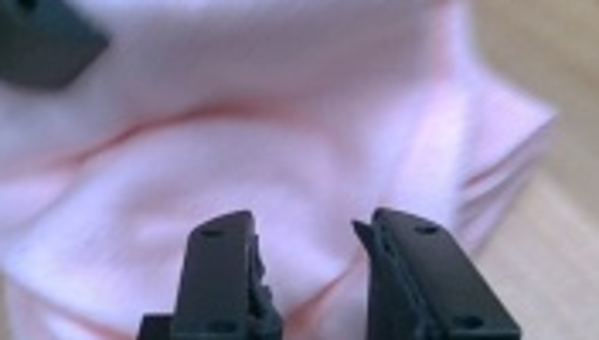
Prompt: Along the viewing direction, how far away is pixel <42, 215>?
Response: ~11.3 cm.

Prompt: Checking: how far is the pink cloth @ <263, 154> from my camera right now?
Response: ~10.4 cm.

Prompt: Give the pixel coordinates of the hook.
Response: No hook in this image.

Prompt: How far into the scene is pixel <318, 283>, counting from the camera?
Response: ~10.6 cm.

